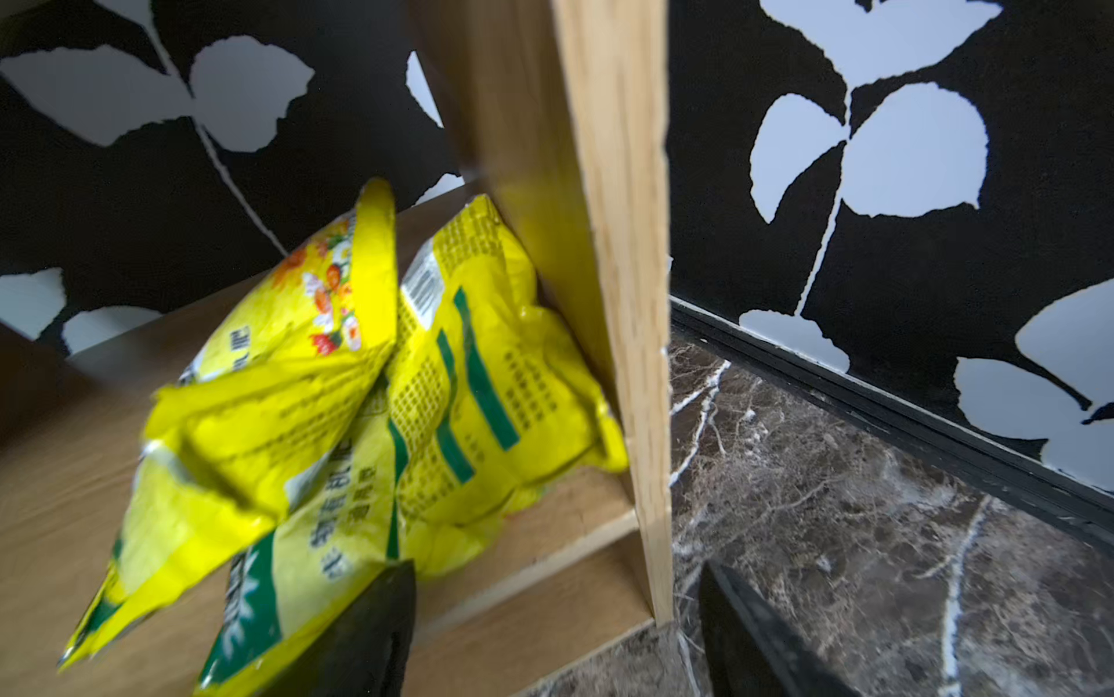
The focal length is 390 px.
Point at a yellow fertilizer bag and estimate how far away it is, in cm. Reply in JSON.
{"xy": [245, 429], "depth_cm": 10.1}
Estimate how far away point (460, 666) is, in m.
0.237
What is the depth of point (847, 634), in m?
0.220
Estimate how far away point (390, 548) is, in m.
0.097
